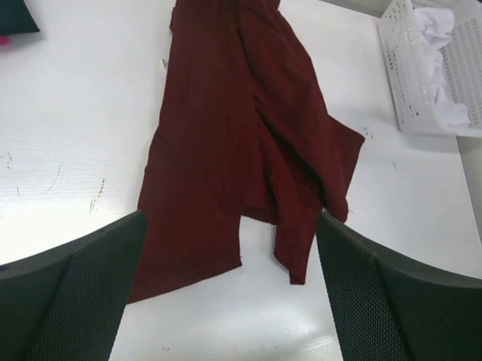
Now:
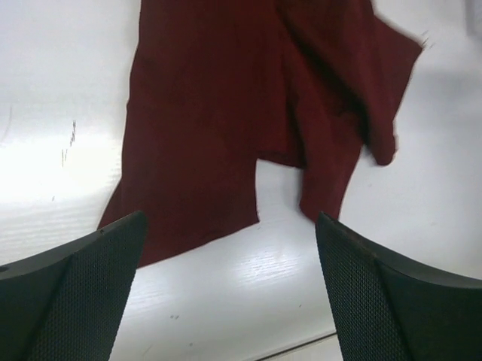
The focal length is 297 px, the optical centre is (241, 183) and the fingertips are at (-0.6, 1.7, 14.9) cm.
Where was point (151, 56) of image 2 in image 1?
[166, 134]
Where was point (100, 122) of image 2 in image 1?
[123, 181]
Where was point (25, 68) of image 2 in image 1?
[73, 139]
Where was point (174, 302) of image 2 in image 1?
[166, 335]
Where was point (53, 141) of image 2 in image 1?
[86, 192]
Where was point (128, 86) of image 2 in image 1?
[147, 155]
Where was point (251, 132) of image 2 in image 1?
[237, 193]
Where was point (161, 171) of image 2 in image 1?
[166, 219]
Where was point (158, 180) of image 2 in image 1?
[163, 226]
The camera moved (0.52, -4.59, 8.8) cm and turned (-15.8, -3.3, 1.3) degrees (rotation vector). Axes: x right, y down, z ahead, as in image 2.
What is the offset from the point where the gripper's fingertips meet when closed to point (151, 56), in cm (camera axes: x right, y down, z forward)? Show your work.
Match in image 1: (166, 134)
Lens distortion: small
With the camera's turn undone = (166, 134) rotated by (15.8, 3.3, -1.3) degrees = (176, 47)
Disparity in x = 176 - 151 = 25 px
Pixels from centre = 176 - 241 = -65 px
Depth = (focal length * move right - pixels from centre * move ahead) / disparity = (297 * 0.52 - (-65) * 8.8) / 25 = (154.44 - (-572)) / 25 = 726.44 / 25 = 29.1 cm
Right of the camera ~ -8.9 cm
Down from the camera ~ -12.6 cm
From the fingertips = (right, down, depth) - fingertips = (-8.9, -12.6, 29.1) - (-0.6, 1.7, 14.9) = (-8.3, -14.3, 14.2) cm
Between the fingers? no
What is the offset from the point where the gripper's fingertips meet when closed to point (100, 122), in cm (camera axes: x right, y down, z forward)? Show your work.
Match in image 1: (123, 181)
Lens distortion: small
With the camera's turn undone = (123, 181) rotated by (15.8, 3.3, -1.3) degrees = (137, 100)
Disparity in x = 137 - 100 = 37 px
Pixels from centre = 137 - 241 = -104 px
Depth = (focal length * move right - pixels from centre * move ahead) / disparity = (297 * 0.52 - (-104) * 8.8) / 37 = (154.44 - (-915.2)) / 37 = 1069.64 / 37 = 28.9 cm
Right of the camera = (x - centre x) * depth / focal length = (100 - 241) * 28.9 / 297 = -13.7 cm
Down from the camera = (y - centre y) * depth / focal length = (122 - 183) * 28.9 / 297 = -5.9 cm
From the fingertips = (right, down, depth) - fingertips = (-13.7, -5.9, 28.9) - (-0.6, 1.7, 14.9) = (-13.1, -7.6, 14.0) cm
Between the fingers? no
